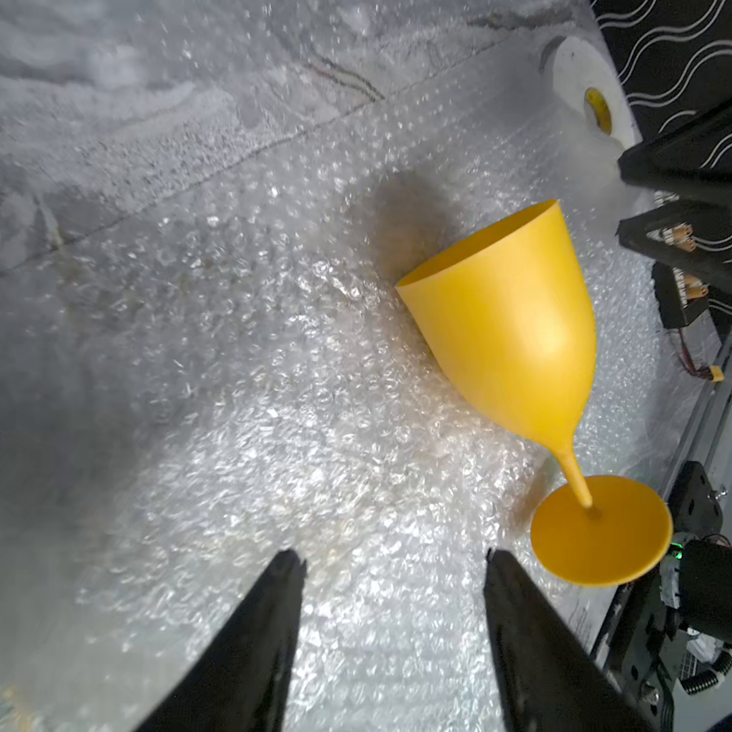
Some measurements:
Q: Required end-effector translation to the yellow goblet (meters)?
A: right: 0.041 m, up: 0.029 m, forward: 0.098 m
